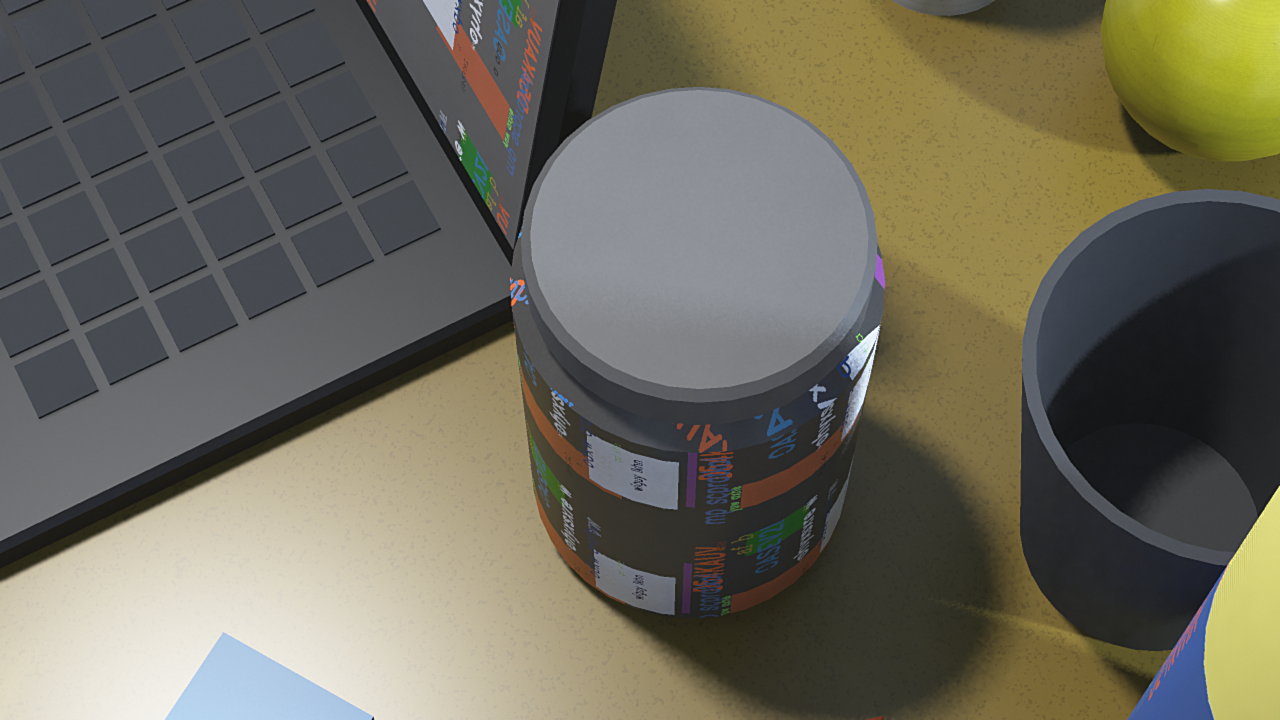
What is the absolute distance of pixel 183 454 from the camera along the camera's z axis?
0.577 meters

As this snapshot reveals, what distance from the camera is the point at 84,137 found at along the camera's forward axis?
614 mm

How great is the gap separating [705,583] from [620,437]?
3.17 inches

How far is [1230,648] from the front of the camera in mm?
391

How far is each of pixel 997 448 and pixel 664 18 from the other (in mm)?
153

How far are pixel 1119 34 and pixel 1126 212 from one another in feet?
0.319

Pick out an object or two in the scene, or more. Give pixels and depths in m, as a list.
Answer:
- jar (695, 346): 0.460 m

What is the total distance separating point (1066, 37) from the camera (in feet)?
2.103

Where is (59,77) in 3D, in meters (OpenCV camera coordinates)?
(-0.154, -0.075, 0.622)

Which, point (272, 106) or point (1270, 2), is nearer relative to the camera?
point (1270, 2)

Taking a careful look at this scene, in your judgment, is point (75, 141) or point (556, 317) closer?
point (556, 317)

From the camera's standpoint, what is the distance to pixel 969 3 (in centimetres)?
64.0

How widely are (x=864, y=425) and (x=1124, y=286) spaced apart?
0.284ft

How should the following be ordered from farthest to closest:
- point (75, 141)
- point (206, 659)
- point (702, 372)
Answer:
point (75, 141), point (206, 659), point (702, 372)

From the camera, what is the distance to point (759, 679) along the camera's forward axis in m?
0.564

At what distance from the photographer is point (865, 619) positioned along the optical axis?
57.1 cm

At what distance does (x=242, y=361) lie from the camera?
1.927 feet

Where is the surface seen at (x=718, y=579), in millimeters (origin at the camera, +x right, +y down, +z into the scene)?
(18, 51, 541)
